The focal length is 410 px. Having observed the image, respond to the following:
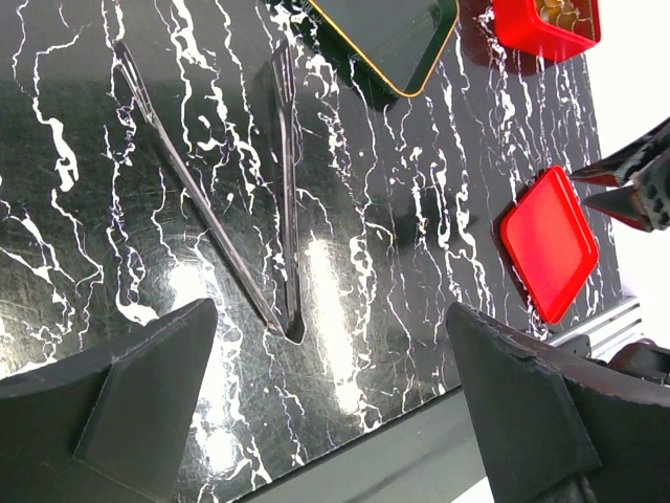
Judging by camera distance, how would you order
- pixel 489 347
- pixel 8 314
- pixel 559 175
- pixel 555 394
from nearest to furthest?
1. pixel 555 394
2. pixel 489 347
3. pixel 8 314
4. pixel 559 175

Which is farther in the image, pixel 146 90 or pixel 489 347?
pixel 146 90

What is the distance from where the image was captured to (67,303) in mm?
292

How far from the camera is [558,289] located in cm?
63.0

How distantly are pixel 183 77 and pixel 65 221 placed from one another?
15.2 cm

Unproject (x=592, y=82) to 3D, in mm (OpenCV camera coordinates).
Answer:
(460, -311, 726)

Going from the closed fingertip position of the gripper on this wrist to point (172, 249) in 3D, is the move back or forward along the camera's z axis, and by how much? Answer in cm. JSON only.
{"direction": "forward", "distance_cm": 18.3}

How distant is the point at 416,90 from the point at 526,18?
227 mm

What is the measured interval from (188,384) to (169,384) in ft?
0.049

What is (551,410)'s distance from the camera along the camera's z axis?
79 millimetres

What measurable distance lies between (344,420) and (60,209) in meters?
0.312

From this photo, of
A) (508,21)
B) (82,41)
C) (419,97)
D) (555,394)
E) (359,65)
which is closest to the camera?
(555,394)

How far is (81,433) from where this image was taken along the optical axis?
2.80 inches

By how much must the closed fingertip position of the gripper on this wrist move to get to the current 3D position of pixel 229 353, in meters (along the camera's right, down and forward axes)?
(-0.090, 0.066, 0.203)

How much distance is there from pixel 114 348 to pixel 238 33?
36.2 centimetres

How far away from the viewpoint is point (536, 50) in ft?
2.033

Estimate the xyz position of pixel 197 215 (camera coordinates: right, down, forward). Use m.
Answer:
(-0.118, -0.034, 0.344)

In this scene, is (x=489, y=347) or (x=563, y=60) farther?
(x=563, y=60)

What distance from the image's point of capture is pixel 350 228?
0.427 meters

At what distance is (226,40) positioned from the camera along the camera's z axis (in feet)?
1.201

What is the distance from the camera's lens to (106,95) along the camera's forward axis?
0.312 metres

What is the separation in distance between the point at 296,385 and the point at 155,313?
145mm

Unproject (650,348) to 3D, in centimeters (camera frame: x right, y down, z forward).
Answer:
(39.5, 11.7, 50.8)

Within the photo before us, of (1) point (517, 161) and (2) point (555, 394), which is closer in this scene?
(2) point (555, 394)

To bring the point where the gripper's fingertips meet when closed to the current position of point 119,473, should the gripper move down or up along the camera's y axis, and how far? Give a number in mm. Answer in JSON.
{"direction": "down", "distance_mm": 26}

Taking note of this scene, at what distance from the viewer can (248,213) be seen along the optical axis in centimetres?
36.9

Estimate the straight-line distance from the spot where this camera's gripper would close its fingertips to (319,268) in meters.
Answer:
0.256
